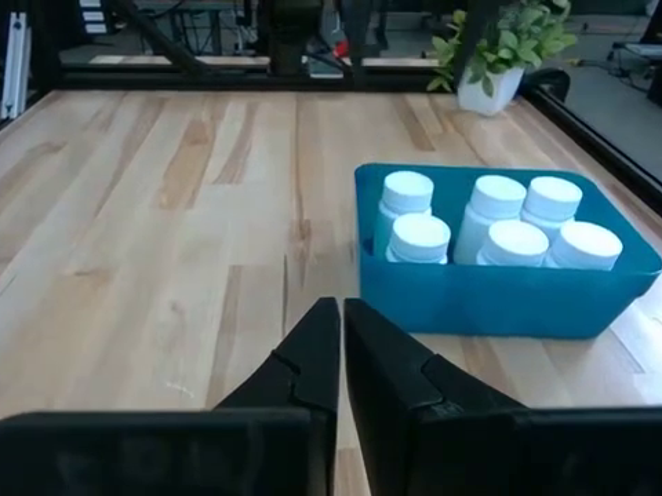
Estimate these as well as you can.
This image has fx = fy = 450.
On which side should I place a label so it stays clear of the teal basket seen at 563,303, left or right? Left
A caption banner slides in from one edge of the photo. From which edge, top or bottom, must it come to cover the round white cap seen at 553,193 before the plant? Bottom
